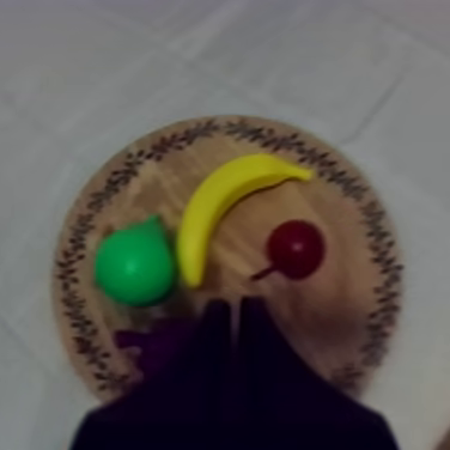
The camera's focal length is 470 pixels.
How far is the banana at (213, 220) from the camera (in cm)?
41.7
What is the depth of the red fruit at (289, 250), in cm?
37.9
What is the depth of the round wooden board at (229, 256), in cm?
41.9
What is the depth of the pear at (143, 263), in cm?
38.2
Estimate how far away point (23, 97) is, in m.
0.488
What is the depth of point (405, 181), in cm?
43.2
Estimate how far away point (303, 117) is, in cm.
46.2
